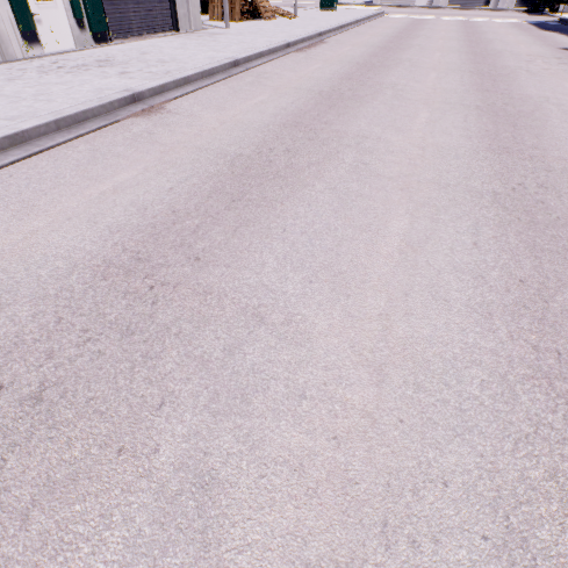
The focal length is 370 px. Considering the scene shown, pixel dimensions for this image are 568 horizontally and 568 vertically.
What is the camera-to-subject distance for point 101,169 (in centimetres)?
540

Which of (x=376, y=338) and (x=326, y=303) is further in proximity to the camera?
(x=326, y=303)

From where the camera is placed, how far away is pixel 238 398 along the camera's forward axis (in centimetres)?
244

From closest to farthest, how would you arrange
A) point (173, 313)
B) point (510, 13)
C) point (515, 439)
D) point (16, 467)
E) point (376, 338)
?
1. point (16, 467)
2. point (515, 439)
3. point (376, 338)
4. point (173, 313)
5. point (510, 13)

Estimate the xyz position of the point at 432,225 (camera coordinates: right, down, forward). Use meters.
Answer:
(1.71, -0.66, 4.26)

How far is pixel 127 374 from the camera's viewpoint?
102 inches

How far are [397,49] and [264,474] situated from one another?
18883 mm

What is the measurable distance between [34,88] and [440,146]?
8488 millimetres

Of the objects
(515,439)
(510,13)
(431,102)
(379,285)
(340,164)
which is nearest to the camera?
(515,439)

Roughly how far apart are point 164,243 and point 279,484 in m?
2.70

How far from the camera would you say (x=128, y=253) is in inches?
147

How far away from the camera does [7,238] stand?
391 cm

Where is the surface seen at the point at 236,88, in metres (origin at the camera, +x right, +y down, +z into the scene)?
(-1.23, -5.04, 9.64)

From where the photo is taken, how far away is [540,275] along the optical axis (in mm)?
3551

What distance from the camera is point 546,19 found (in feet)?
116

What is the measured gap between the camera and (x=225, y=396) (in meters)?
2.46

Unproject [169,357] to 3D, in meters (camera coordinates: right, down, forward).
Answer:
(-0.84, 0.53, 2.71)

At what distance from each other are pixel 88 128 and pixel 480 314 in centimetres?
691

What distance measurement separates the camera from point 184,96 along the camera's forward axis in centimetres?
886

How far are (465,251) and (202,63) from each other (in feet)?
34.1

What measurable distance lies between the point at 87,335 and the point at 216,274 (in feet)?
3.87

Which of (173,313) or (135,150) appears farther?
(135,150)

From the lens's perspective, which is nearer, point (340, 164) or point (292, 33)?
point (340, 164)
